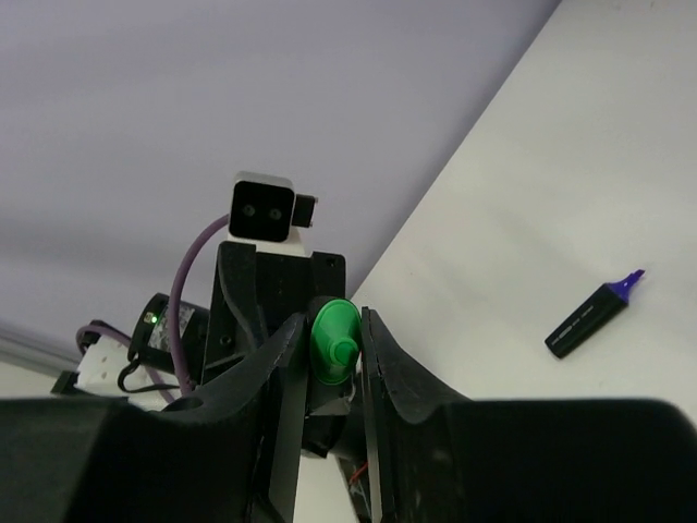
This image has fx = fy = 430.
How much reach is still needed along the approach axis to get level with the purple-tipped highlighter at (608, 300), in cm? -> about 12.2 centimetres
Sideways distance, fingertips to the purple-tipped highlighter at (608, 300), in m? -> 0.219 metres right
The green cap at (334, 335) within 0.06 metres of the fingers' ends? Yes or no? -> yes
